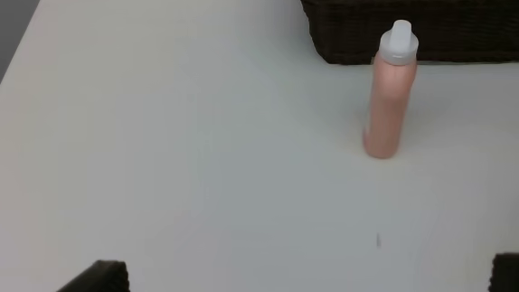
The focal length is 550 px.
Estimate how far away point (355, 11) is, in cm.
47.6
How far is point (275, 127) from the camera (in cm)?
49.1
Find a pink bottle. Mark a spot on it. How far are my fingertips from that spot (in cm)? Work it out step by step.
Where the fingertips would meet: at (309, 274), depth ≈ 12.4 cm
Pink bottle: at (394, 61), depth ≈ 39.3 cm
Forward = object depth − fingertip depth = 39.3 − 12.4 = 26.9 cm
Right of the fingertips ≈ 6.8 cm
Down from the fingertips ≈ -8.7 cm
Straight-line distance = √(forward² + right² + down²) = √(26.9² + 6.8² + (-8.7)²) = 29.1 cm
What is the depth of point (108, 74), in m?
0.534
